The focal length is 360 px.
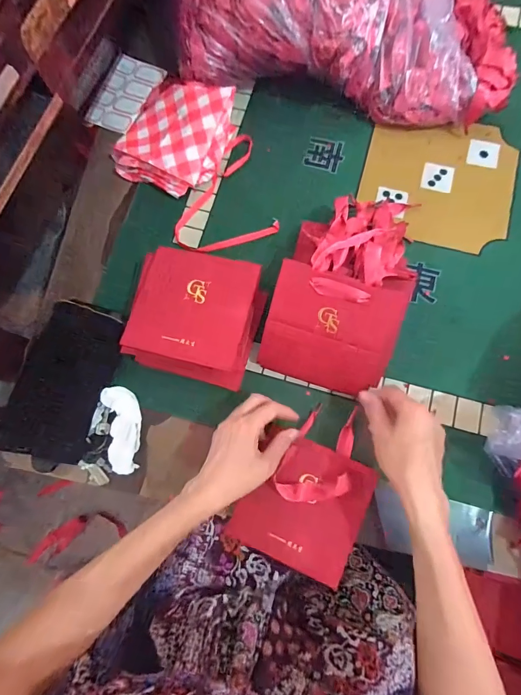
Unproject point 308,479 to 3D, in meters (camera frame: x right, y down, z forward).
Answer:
(0.057, 0.158, 0.425)

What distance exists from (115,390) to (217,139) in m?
0.376

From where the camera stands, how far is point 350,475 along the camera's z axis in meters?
0.430

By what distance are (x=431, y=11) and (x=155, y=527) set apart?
2.384 feet

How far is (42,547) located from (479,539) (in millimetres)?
986

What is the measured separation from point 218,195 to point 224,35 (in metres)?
0.200

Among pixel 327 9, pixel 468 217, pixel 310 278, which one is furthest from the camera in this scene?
pixel 468 217

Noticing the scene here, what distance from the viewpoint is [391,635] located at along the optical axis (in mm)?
443

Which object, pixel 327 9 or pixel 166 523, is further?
pixel 327 9

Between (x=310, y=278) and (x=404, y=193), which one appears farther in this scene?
(x=404, y=193)

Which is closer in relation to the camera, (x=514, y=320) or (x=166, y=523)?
(x=166, y=523)

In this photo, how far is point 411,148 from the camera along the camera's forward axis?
536 mm

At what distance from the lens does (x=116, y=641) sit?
1.293ft

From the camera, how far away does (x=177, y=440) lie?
0.468 m

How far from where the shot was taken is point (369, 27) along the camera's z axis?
18.19 inches

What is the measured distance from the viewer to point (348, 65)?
47.7 centimetres

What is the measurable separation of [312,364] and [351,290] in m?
0.106

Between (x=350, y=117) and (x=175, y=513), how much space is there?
0.597m

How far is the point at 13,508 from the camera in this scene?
3.122 ft

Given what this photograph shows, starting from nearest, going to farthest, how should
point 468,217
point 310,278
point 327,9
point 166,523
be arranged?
point 166,523
point 310,278
point 327,9
point 468,217

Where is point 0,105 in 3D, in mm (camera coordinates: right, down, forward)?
(-254, -236, 347)

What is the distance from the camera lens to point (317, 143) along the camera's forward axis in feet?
1.779

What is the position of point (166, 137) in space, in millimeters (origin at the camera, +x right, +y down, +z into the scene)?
(-133, -297, 505)
